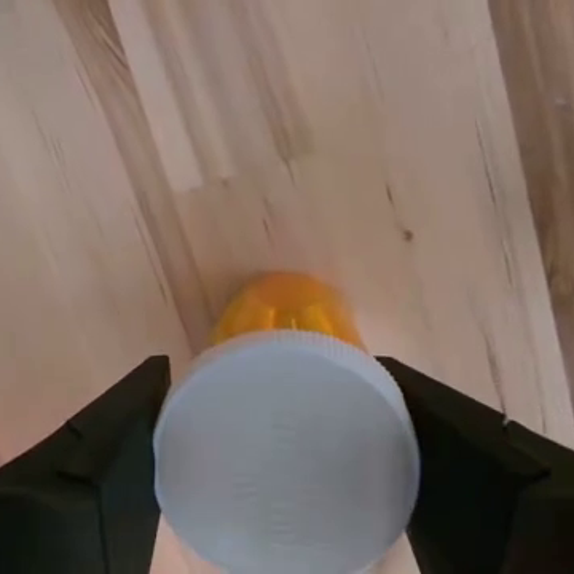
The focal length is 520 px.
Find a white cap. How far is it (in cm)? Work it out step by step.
Location: (286, 445)
Edge pixels: (155, 452), (416, 452)
Span in pixels = 416 - 155 = 261 px
Actual span ≈ 4.1 cm
Depth = focal length * actual span / span in pixels = 520 * 4.1 / 261 = 8.2 cm
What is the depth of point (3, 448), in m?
0.176
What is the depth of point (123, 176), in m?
0.146
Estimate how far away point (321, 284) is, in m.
0.143
